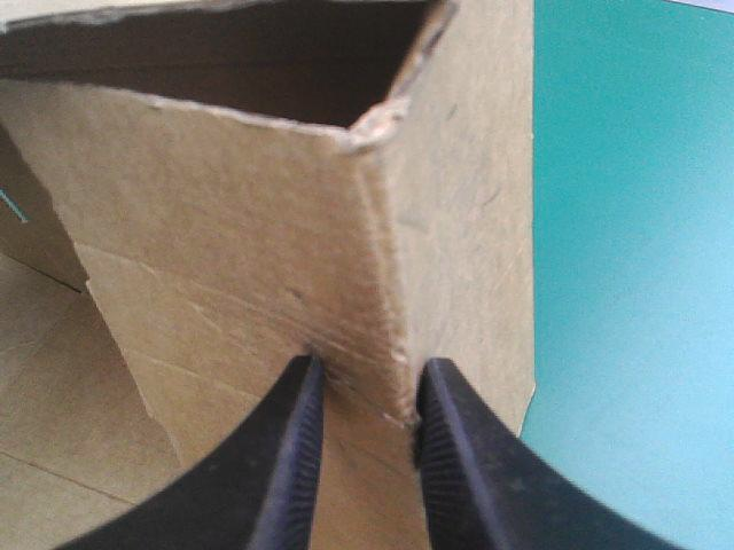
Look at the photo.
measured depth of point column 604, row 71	35.0 cm
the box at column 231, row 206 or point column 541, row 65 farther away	point column 541, row 65
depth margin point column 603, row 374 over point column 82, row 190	10.5 cm
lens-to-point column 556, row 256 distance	28.3 cm
